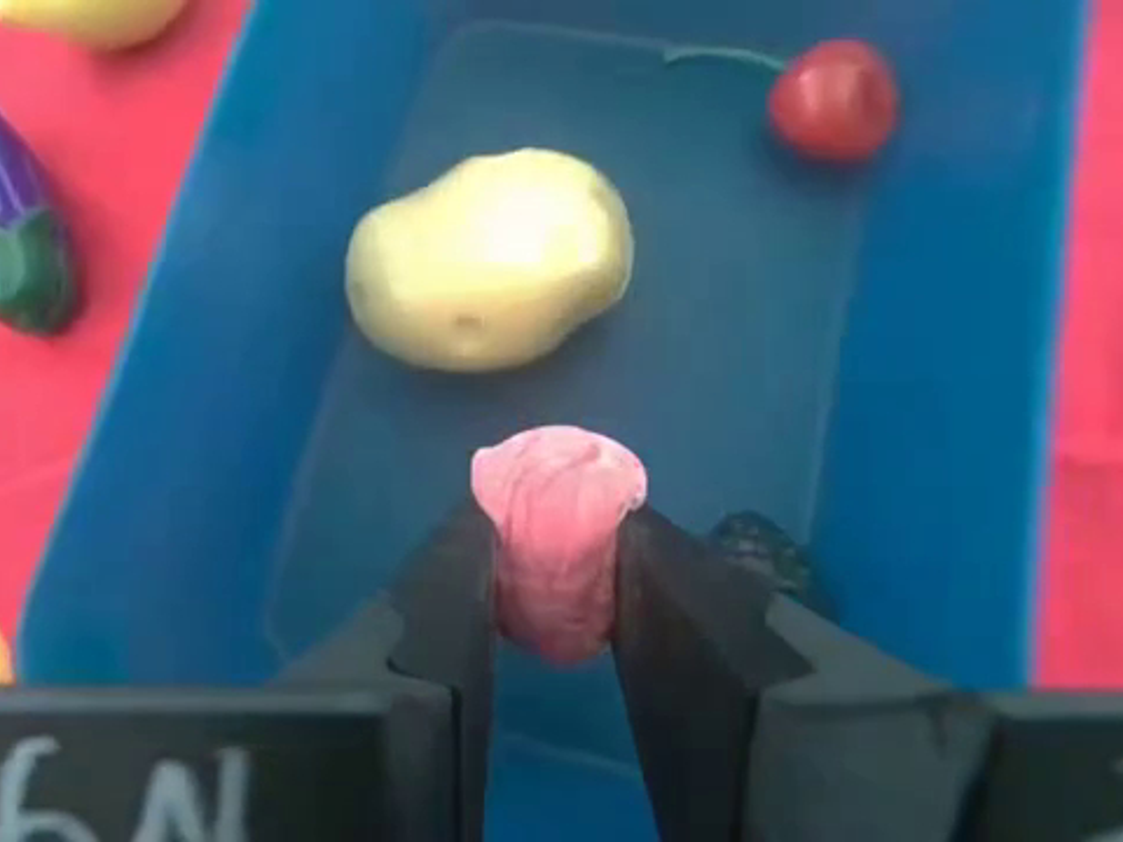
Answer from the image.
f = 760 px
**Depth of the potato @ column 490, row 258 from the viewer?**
Roughly 14.3 centimeters.

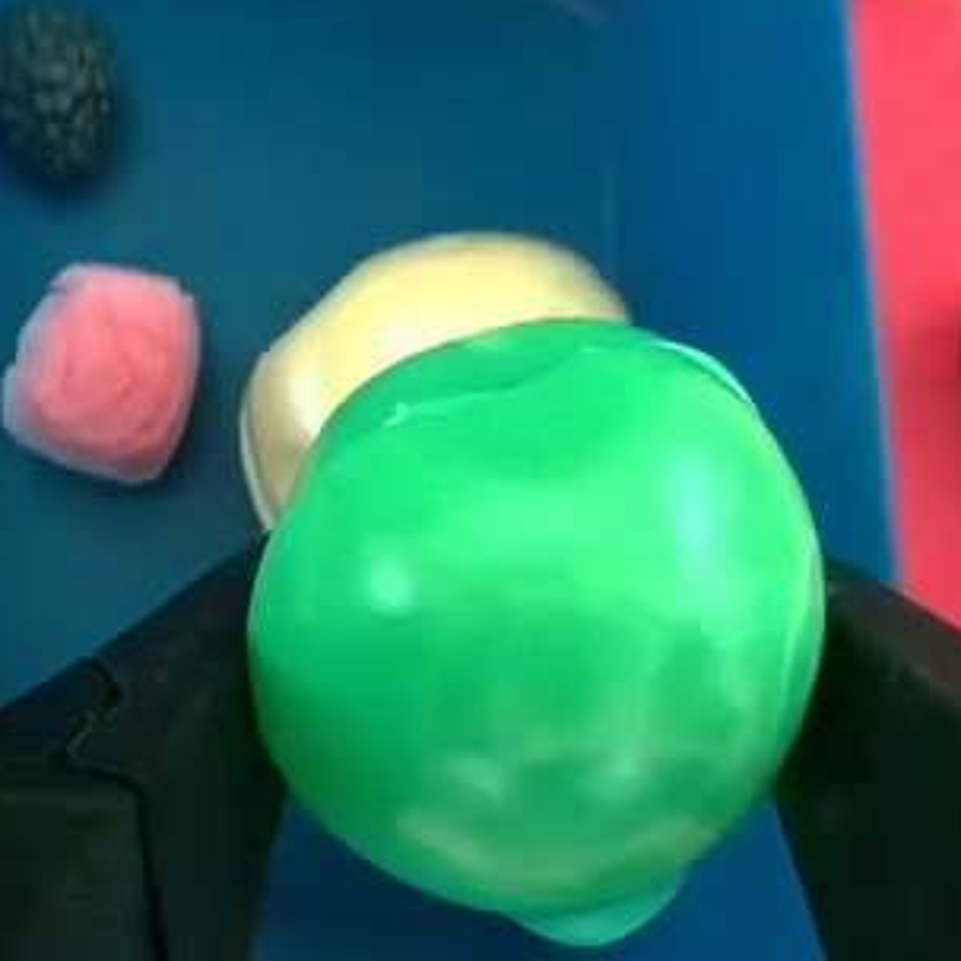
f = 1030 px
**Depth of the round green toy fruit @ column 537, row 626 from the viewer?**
Roughly 7.1 centimeters.

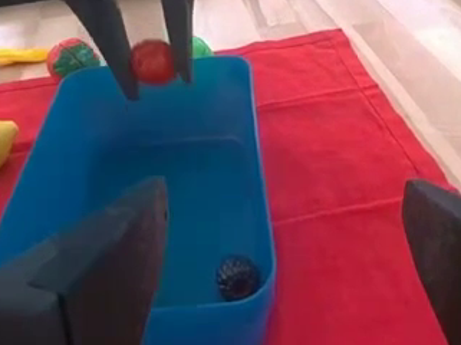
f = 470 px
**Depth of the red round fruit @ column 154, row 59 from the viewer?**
Roughly 23.6 centimeters.

